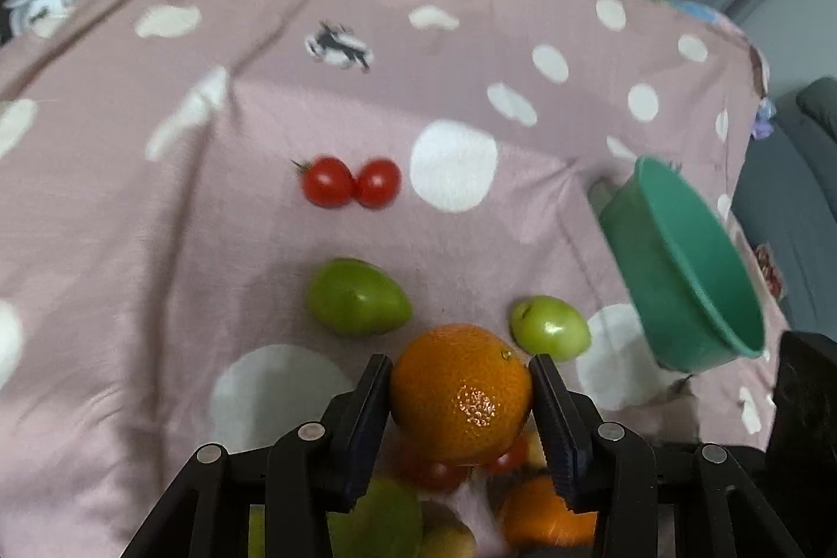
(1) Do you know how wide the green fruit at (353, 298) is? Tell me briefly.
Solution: Around 4.1 cm across.
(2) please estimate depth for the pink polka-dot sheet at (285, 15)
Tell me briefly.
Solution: Estimated at 27.1 cm.
